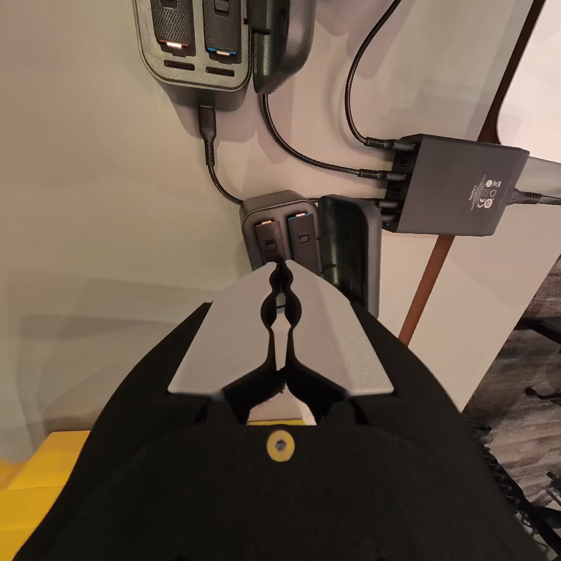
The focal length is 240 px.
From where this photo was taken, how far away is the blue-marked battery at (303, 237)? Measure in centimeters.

14.2 cm

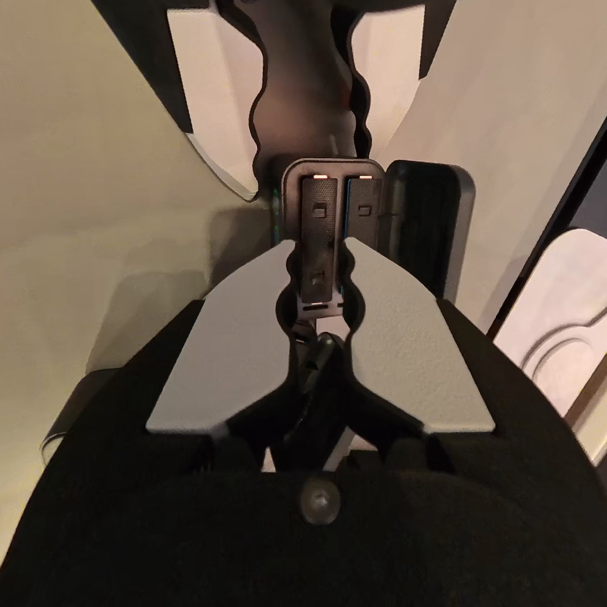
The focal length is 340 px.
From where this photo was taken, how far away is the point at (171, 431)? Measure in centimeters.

6.7 cm

